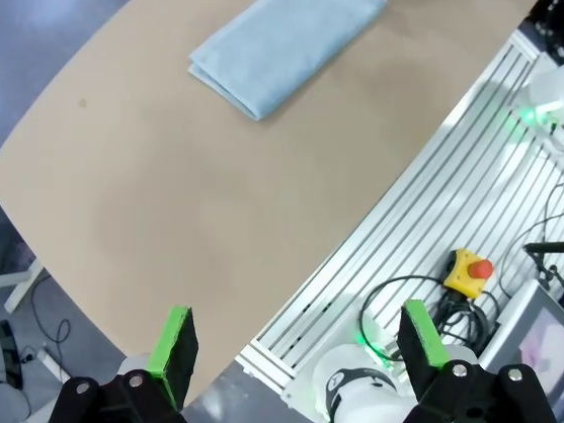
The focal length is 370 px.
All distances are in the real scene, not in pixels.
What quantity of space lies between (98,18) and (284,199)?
1.62 meters

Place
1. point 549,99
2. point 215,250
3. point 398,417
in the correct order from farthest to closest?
point 549,99
point 215,250
point 398,417

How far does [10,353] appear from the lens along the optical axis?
1367 mm

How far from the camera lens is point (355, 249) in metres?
0.71

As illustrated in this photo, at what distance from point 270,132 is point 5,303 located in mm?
1639

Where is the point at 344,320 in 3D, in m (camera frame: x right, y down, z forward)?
(0.123, 0.214, 0.697)

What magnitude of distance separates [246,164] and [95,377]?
140.0cm

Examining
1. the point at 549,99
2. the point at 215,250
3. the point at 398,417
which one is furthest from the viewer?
the point at 549,99

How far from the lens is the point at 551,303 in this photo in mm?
644

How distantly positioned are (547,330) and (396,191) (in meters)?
0.48

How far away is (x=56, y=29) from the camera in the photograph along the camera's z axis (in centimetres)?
150.2

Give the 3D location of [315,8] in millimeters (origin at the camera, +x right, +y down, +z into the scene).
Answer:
(58, -368, 596)

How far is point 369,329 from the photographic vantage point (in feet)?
2.26

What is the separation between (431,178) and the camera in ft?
2.36

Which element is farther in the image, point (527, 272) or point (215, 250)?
point (527, 272)

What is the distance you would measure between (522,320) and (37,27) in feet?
7.80

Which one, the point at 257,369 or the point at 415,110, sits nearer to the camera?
the point at 415,110

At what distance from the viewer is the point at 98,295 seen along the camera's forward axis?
1.831ft

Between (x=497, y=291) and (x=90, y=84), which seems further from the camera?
(x=497, y=291)

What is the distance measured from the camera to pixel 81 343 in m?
1.40

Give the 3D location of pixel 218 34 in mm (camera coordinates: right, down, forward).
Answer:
(-114, -310, 590)

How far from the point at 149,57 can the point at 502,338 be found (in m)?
0.88

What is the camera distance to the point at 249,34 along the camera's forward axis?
59.1 centimetres
